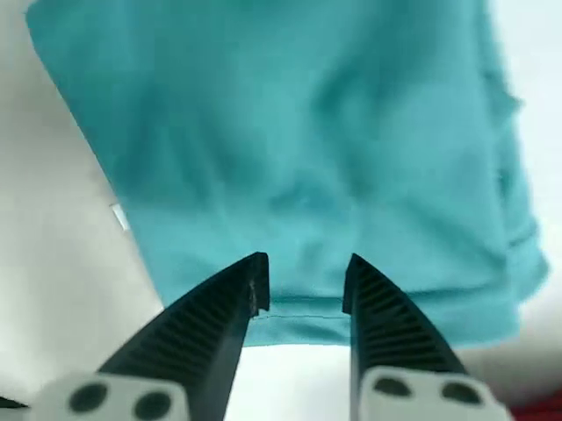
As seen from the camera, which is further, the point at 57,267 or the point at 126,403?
the point at 57,267

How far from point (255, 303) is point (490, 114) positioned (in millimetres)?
123

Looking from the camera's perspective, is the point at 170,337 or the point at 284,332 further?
the point at 284,332

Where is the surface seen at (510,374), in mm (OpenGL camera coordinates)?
(118, -88, -214)

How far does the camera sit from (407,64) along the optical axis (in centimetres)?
15.6

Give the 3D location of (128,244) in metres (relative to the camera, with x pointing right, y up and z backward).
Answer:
(-0.073, -0.015, -0.179)

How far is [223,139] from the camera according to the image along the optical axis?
0.539ft

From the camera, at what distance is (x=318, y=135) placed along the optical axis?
16.5cm

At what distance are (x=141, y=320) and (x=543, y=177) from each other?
0.197 m

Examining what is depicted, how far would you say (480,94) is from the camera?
16.2cm

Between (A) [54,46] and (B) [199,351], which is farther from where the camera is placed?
(A) [54,46]

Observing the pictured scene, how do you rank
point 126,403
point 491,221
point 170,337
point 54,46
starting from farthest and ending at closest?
point 491,221
point 54,46
point 170,337
point 126,403

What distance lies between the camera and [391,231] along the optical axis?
18.2 centimetres

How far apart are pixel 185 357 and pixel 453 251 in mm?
142

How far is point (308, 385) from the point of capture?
212 mm

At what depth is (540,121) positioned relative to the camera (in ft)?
0.548

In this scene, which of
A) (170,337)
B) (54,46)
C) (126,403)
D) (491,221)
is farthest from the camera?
(491,221)

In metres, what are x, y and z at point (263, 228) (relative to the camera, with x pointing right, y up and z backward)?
(-0.012, -0.008, -0.179)

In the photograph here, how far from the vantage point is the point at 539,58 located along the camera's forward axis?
0.519 ft

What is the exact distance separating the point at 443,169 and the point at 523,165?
3.5 cm

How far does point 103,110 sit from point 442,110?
5.39 inches

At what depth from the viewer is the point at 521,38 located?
155 millimetres

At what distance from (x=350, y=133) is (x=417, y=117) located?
0.092 ft
